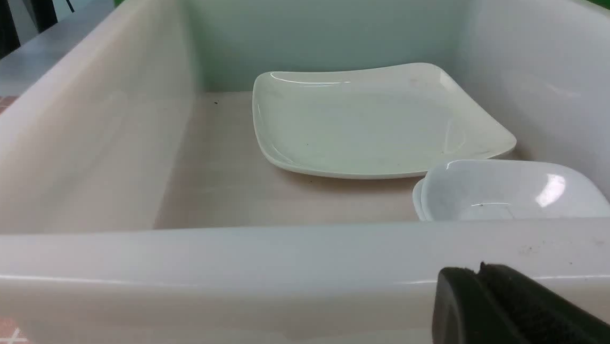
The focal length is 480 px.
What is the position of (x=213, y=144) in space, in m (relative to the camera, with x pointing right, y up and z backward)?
(-0.094, 0.028, -0.488)

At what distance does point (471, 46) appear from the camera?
0.555m

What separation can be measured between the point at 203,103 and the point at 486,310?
20.01 inches

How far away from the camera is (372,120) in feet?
1.676

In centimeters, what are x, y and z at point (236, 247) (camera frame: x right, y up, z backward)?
(-2.1, -2.3, -14.3)

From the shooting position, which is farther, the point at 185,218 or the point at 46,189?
the point at 185,218

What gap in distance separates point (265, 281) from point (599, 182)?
32.9 cm

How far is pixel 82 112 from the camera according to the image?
27.7 centimetres

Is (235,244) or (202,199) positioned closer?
(235,244)

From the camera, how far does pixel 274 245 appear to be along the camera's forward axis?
0.471 feet

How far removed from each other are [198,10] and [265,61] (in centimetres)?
9.6

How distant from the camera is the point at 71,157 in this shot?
0.260m

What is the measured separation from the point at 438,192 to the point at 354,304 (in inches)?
9.97

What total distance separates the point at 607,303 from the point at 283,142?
360 millimetres

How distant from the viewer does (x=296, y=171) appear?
408mm

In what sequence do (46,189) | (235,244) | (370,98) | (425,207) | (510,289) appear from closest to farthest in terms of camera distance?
(510,289) → (235,244) → (46,189) → (425,207) → (370,98)

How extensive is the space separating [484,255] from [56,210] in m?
0.204

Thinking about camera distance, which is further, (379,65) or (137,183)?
(379,65)

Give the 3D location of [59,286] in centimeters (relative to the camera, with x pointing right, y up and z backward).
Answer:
(-6.9, -3.2, -13.4)

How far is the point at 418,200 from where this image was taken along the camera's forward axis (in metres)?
0.349

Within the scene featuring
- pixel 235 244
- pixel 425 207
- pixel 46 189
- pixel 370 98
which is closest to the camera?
pixel 235 244

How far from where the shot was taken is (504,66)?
482 mm

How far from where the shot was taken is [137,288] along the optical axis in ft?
0.436
